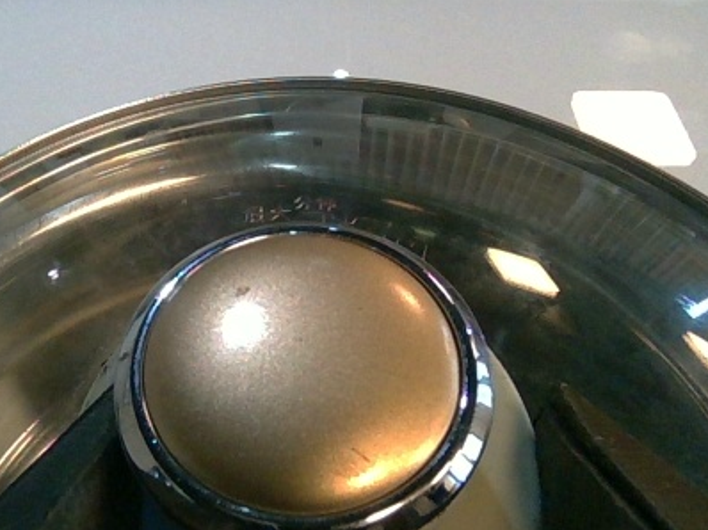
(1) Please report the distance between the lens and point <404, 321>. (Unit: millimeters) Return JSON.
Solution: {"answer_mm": 86}
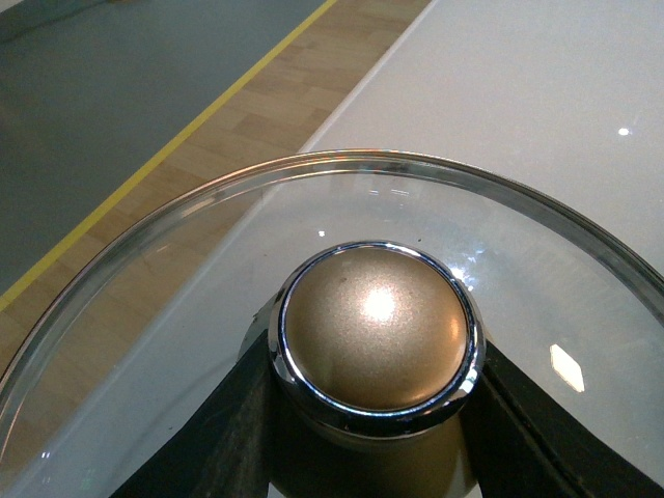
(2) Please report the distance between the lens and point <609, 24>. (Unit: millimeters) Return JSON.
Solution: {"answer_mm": 388}
